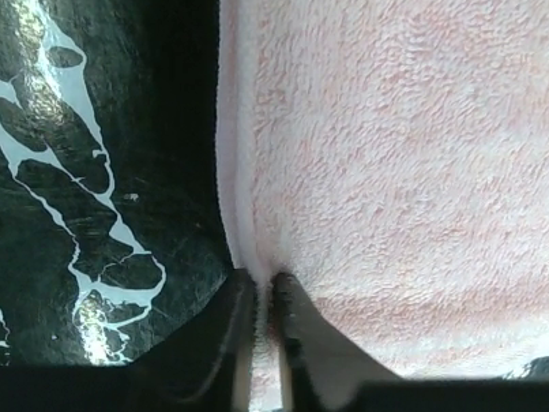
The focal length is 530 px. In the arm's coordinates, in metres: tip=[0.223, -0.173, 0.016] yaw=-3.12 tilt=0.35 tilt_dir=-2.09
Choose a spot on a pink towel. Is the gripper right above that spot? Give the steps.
Pink towel: at (462, 82)
Spot straight below the gripper: (264, 289)
Error right in the image: about 0.050 m
Error up in the image: about 0.056 m
Image right, in the arm's axes = (cos(yaw), sin(yaw)) = (cos(-3.12), sin(-3.12)) = (-1.000, -0.022)
Image up, in the arm's axes = (-sin(yaw), cos(yaw)) = (0.022, -1.000)
Move = error right * image right + error up * image up = 0.050 * (-1.000, -0.022) + 0.056 * (0.022, -1.000) = (-0.049, -0.057) m
New position = tip + move = (0.223, -0.173) + (-0.049, -0.057) = (0.174, -0.230) m
Length of the move = sqrt((-0.049)^2 + (-0.057)^2) = 0.075 m
Lined up (within 0.02 m)? 0.075 >= 0.02, so no
